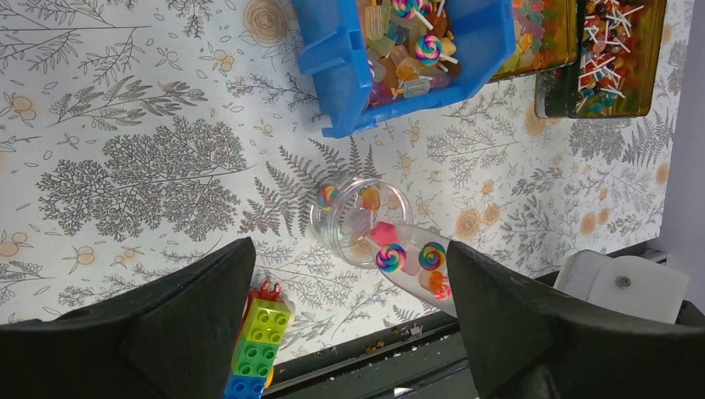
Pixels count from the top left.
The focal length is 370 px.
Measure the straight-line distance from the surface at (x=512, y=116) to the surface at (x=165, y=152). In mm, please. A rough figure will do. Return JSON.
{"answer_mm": 404}
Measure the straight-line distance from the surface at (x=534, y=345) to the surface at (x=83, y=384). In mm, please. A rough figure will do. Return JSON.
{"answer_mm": 83}
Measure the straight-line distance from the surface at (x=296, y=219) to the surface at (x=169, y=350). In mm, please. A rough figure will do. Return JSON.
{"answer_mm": 283}
